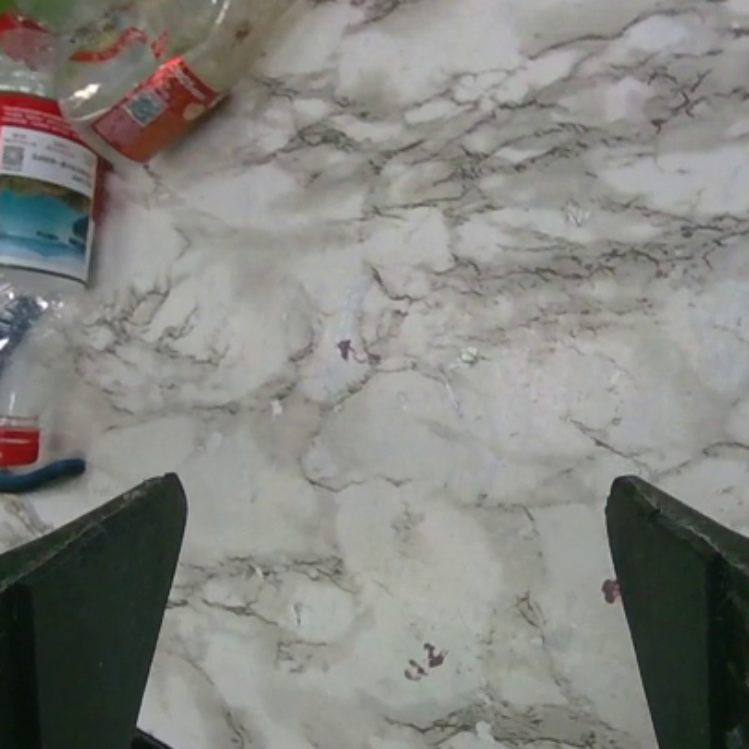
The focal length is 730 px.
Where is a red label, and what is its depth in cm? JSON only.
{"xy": [154, 115], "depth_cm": 34.3}
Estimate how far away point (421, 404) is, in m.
0.30
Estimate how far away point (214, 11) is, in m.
0.33
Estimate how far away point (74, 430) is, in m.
0.41
